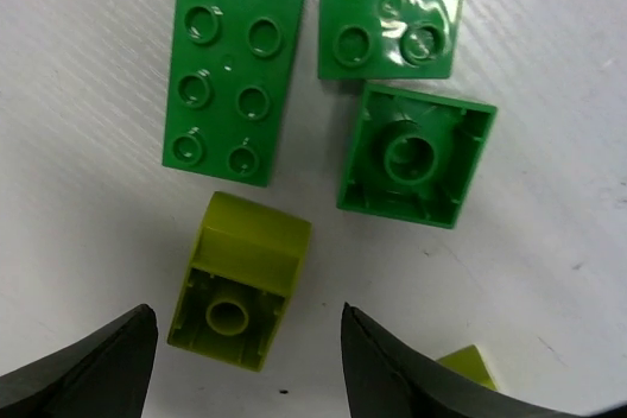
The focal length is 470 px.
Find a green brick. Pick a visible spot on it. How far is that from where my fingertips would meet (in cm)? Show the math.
Where the fingertips would meet: at (247, 316), depth ~ 14.9 cm
Green brick: at (236, 20), depth ~ 11.6 cm
Ahead = object depth - fingertip depth = 11.6 - 14.9 = -3.3 cm
Right of the fingertips ~ -0.1 cm
Down from the fingertips ~ -7.8 cm
Distance = sqrt(ahead**2 + right**2 + down**2) = sqrt((-3.3)**2 + (-0.1)**2 + (-7.8)**2) = 8.5 cm
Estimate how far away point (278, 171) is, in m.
0.143
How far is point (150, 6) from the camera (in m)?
0.125
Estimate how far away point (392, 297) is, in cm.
15.9
